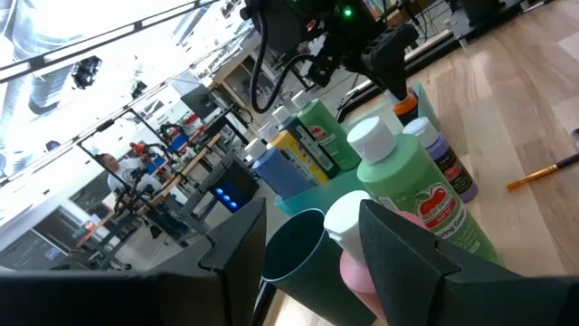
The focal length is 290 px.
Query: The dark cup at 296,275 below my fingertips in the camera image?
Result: Yes.
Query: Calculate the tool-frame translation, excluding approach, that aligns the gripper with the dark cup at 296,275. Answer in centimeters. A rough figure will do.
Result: It's 1cm left and 11cm down in the gripper's frame.
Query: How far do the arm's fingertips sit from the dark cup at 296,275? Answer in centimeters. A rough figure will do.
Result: Roughly 14cm.
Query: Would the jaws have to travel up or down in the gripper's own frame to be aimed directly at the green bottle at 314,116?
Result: Move down.
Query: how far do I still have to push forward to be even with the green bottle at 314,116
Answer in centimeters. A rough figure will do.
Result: It's 40cm.
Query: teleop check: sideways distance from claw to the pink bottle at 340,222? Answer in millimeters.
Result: Roughly 12mm right for the pink bottle at 340,222.
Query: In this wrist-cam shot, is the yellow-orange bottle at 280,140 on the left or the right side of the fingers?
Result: I'm going with left.
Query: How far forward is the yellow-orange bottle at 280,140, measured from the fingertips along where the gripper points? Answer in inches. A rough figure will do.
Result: Approximately 14in.
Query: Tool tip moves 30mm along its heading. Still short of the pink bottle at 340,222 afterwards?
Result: no
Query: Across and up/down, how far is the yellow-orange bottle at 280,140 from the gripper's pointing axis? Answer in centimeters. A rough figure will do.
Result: Move the gripper 3cm left and 7cm down.
